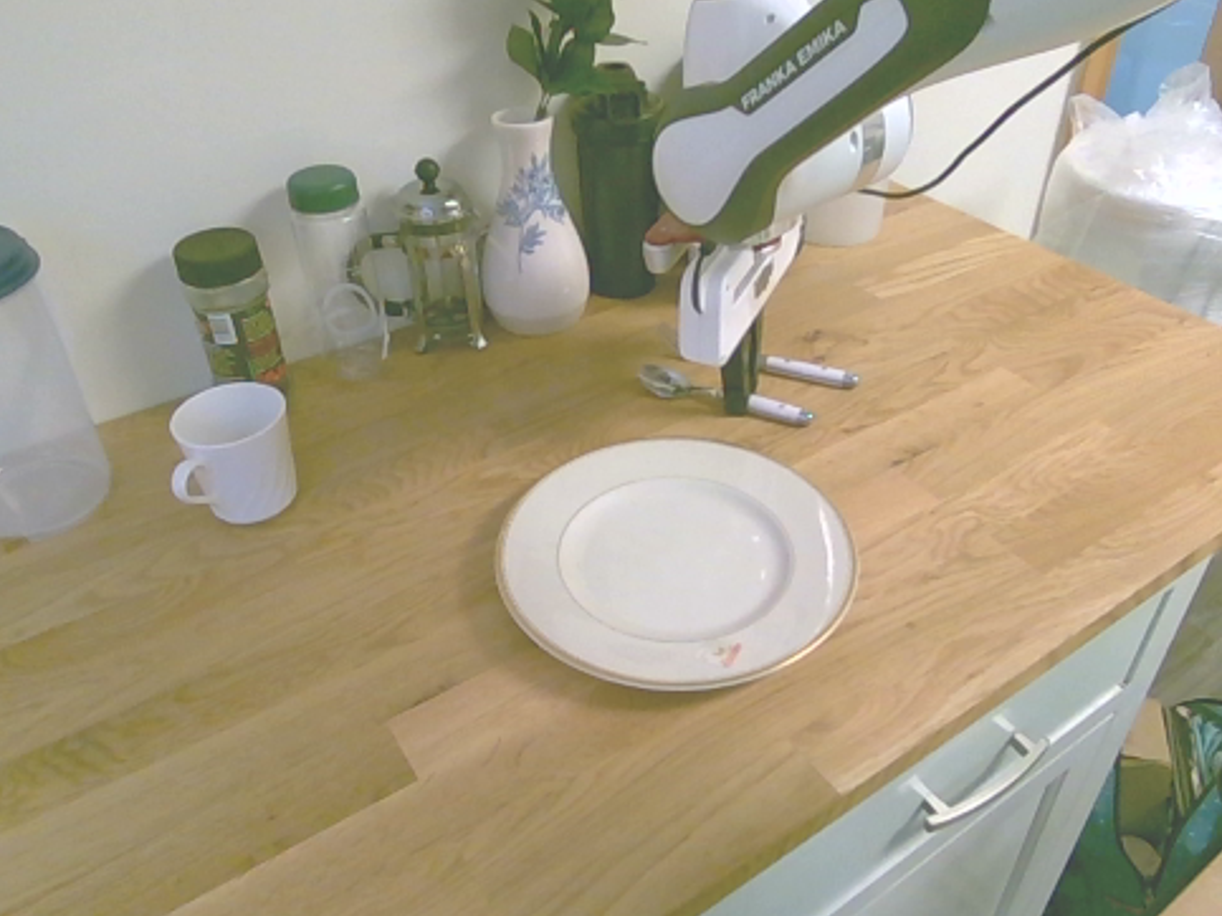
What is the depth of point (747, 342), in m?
0.829
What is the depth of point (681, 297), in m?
0.734
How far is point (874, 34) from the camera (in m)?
0.484
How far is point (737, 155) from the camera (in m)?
0.574
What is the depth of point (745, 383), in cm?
85.2
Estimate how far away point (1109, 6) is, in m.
0.446
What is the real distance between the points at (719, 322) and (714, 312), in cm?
0.9
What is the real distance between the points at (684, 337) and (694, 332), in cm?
1.0
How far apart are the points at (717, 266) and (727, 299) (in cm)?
2.5
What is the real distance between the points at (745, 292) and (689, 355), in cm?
6.9
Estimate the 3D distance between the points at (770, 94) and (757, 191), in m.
0.058
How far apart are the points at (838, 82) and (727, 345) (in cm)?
27.4
